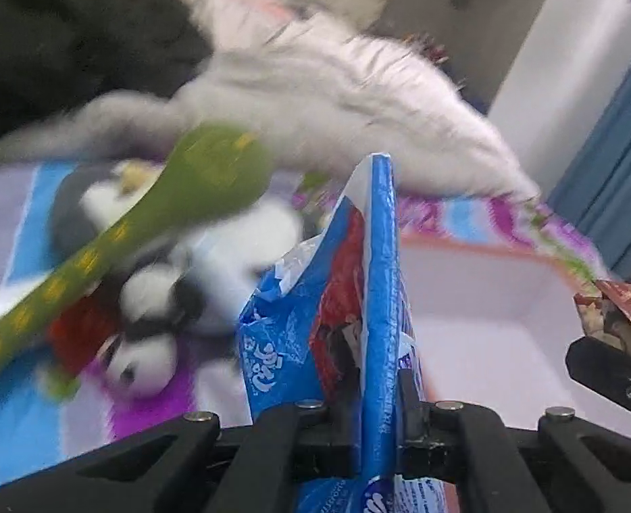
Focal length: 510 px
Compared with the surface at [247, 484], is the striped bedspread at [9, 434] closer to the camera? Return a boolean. False
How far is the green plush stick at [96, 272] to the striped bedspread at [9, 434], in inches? roughly 6.1 inches
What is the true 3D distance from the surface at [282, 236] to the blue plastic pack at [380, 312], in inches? Approximately 14.7 inches.
